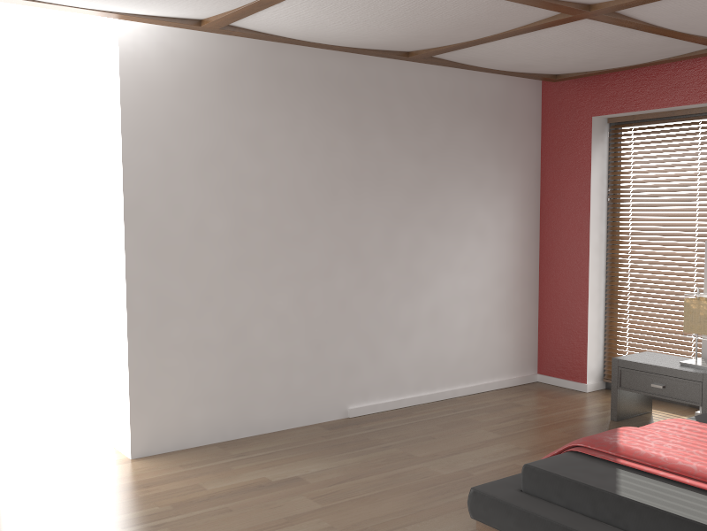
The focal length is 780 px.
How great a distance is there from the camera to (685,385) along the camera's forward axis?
473 centimetres

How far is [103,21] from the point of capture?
448 cm

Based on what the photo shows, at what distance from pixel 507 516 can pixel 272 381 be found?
2117 mm

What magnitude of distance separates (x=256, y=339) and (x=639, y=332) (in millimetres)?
2892

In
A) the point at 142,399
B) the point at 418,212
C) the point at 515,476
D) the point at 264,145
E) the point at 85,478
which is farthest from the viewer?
the point at 418,212

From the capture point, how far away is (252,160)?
15.8 ft

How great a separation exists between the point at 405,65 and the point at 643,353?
2570 mm

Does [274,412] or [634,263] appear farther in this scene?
[634,263]

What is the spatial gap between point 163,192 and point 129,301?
64 centimetres

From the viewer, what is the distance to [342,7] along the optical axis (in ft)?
12.1

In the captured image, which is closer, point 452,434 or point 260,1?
point 260,1

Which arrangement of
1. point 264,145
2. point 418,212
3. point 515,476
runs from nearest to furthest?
point 515,476 < point 264,145 < point 418,212

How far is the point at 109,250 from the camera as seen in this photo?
15.1 feet

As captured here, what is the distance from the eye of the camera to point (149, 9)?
3.76 metres

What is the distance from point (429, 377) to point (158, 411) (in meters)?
2.05

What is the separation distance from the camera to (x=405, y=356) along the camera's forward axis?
559cm

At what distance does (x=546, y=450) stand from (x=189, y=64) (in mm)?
3045

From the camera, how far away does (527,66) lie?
5105mm

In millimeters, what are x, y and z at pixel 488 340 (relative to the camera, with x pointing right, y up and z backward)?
(1049, -582, -6062)

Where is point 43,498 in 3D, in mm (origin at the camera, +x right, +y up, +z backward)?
(-1517, -1141, -3864)

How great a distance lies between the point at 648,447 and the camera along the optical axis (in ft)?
11.1

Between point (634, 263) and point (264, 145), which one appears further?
point (634, 263)

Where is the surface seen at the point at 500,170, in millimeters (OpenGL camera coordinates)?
(1137, 733, -6038)
